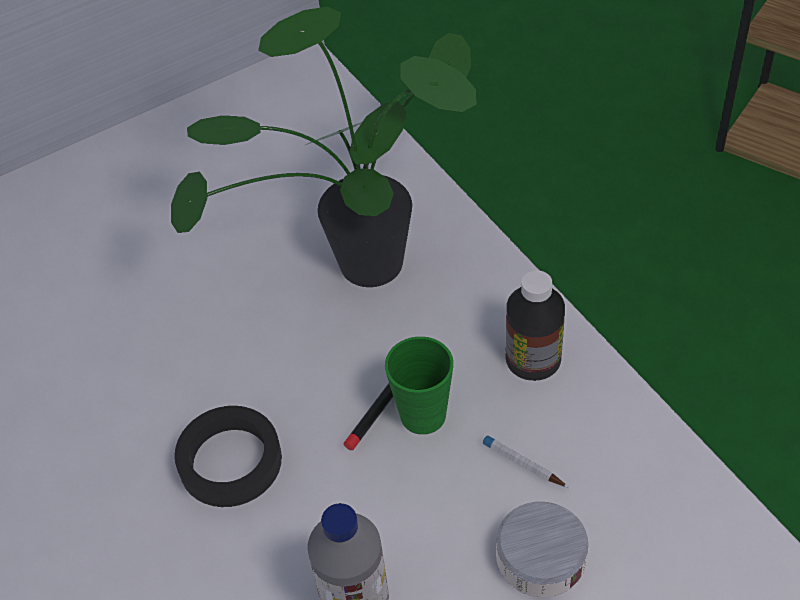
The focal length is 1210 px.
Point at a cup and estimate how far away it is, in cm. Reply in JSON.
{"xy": [420, 373], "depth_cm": 123.7}
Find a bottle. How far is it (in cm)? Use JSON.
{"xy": [534, 328], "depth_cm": 120.3}
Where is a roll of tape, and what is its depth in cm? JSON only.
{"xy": [242, 485], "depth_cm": 118.5}
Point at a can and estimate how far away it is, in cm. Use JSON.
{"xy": [541, 549], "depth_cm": 111.1}
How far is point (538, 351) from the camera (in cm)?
123.1
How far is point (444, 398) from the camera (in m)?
1.20
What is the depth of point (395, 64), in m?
2.62
